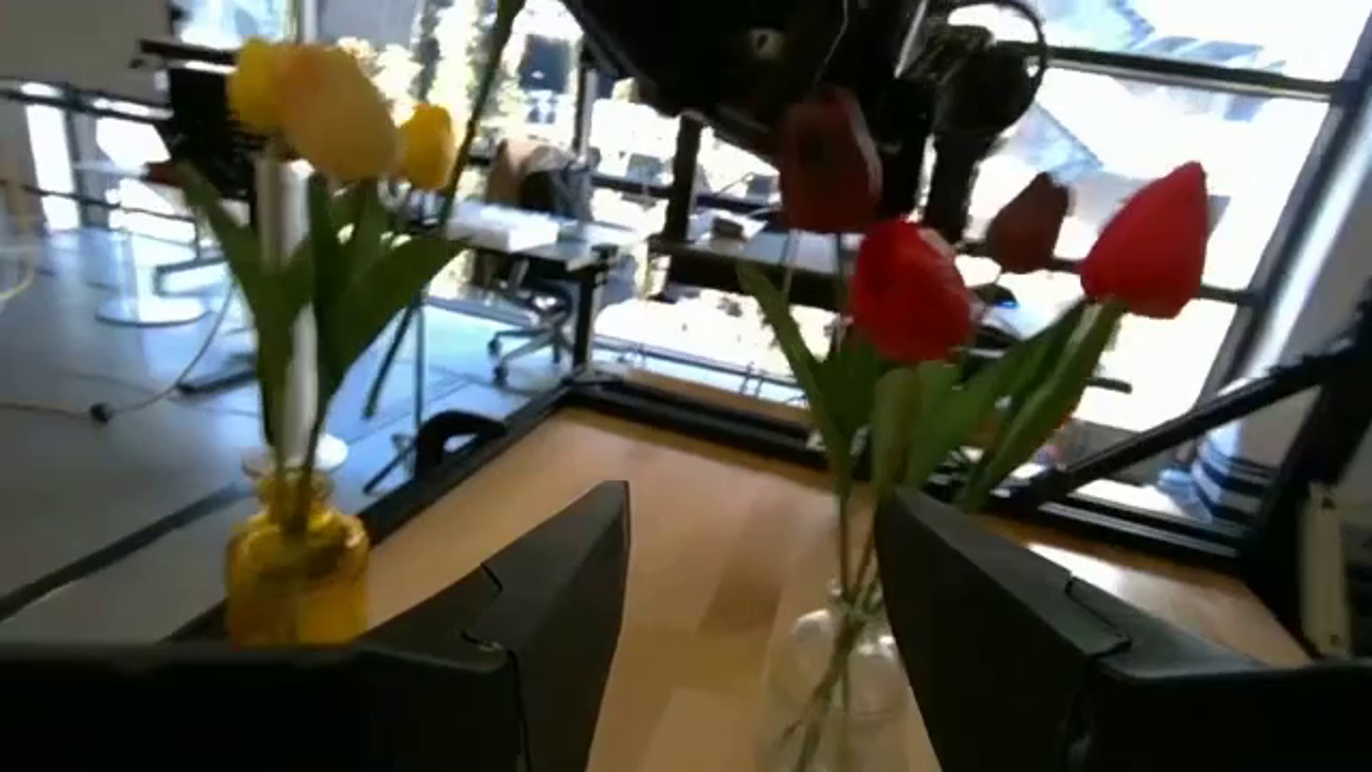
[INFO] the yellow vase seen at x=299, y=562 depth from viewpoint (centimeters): 33.8
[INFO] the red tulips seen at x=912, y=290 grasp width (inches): 1.3
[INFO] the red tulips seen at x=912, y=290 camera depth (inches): 7.1
